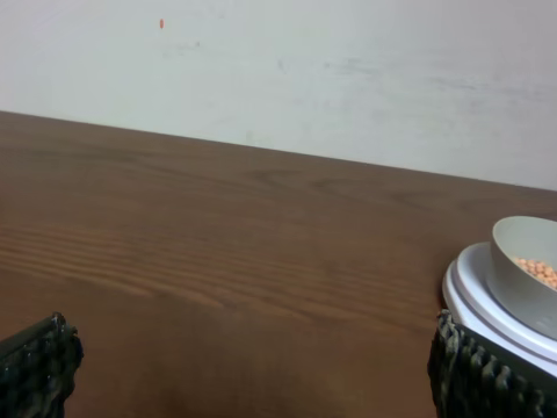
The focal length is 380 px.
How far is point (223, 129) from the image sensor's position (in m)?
0.601

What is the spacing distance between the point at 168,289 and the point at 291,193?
22.9 centimetres

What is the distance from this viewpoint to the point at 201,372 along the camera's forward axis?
26.0 centimetres

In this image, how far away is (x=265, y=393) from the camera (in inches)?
10.07

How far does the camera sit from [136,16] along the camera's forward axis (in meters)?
0.523

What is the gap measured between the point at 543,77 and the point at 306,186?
367mm

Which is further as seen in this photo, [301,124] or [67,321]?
[301,124]

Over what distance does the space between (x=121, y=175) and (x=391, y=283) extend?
349 millimetres

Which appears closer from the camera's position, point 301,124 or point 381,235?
point 381,235

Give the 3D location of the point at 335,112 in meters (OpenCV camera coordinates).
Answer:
(0.087, -0.148, 0.580)

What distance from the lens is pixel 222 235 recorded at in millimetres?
400

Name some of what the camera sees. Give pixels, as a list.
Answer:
- bowl (551,279)

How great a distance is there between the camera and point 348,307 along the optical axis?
1.105 ft

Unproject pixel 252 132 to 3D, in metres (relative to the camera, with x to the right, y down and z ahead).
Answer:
(-0.042, -0.122, 0.603)

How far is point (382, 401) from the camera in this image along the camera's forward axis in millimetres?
264

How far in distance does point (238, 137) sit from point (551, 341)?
0.469 meters

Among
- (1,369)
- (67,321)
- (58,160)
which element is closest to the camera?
(1,369)

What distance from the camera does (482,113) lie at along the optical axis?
0.572 m
